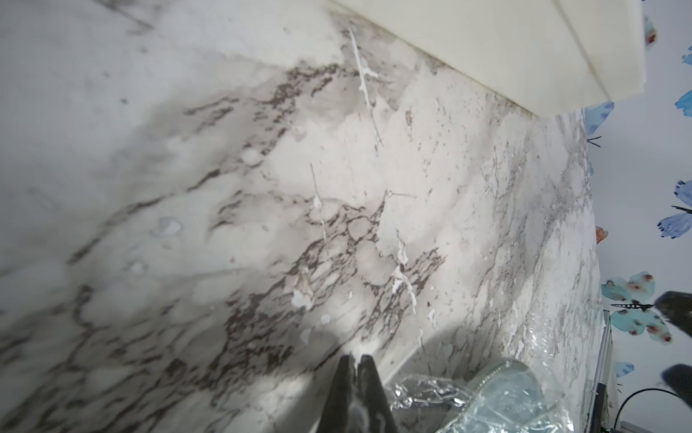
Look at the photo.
How far is the surface at column 408, row 204 from me, looking through this camera?
A: 126 millimeters
B: 475 millimeters
C: 244 millimeters
D: 924 millimeters
=> A
Is the surface at column 225, row 421 or the surface at column 455, row 251 the nearer one?
A: the surface at column 455, row 251
B: the surface at column 225, row 421
=> B
Find which of the surface at column 186, row 127 and the surface at column 618, row 358 lies farther from the camera.
A: the surface at column 186, row 127
B: the surface at column 618, row 358
=> B
